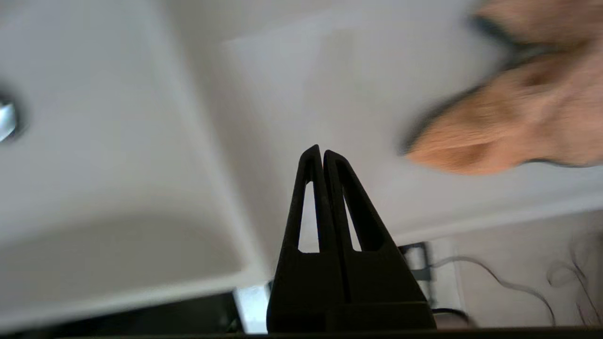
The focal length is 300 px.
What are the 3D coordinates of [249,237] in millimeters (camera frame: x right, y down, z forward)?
(-42, 53, 242)

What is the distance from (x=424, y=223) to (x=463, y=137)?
3.66 inches

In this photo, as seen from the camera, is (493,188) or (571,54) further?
(493,188)

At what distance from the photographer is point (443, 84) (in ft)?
0.77

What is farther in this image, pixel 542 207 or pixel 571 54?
pixel 542 207

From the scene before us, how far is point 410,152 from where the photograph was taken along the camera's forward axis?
0.799 ft

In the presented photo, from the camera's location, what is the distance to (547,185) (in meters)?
0.25

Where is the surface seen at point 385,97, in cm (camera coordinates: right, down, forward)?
(6.6, -5.9, 24.5)

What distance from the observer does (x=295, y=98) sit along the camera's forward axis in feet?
0.84

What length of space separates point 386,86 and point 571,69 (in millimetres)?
113

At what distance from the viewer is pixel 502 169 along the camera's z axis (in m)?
0.24

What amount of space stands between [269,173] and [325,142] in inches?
2.37

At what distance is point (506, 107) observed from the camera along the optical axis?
0.672ft

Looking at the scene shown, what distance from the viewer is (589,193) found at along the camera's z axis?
0.813 ft

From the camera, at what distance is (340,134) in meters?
0.26

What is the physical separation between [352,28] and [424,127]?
3.86 inches

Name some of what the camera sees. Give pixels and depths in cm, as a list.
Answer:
- counter (339, 84): 24.7 cm
- tan towel (518, 118): 20.5 cm
